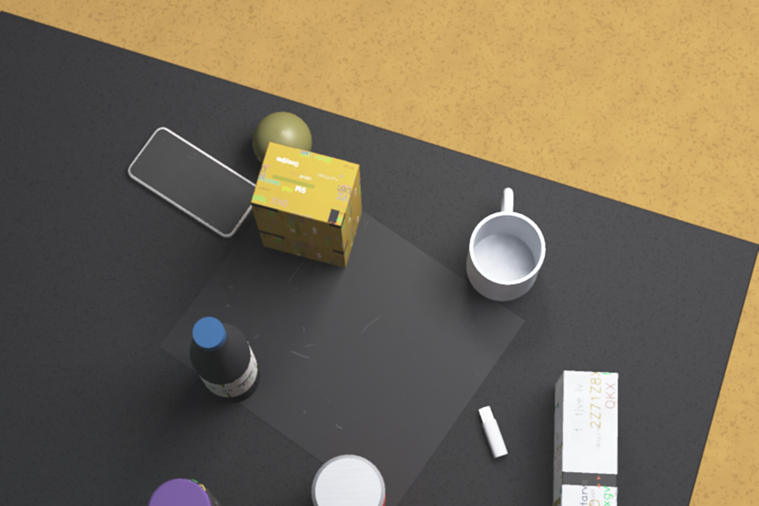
which is deeper the spot at pixel (x=552, y=45) or the mug seen at (x=504, y=254)
The spot at pixel (x=552, y=45)
From this vantage point, how far off is the box seen at (x=307, y=204) (m)?
1.51 m
need distance the box seen at (x=307, y=204) to the plug seen at (x=492, y=433)
Answer in m.
0.33 m
how far away is the bottle seen at (x=224, y=360) from the camera in this shot
Answer in m.
1.47 m
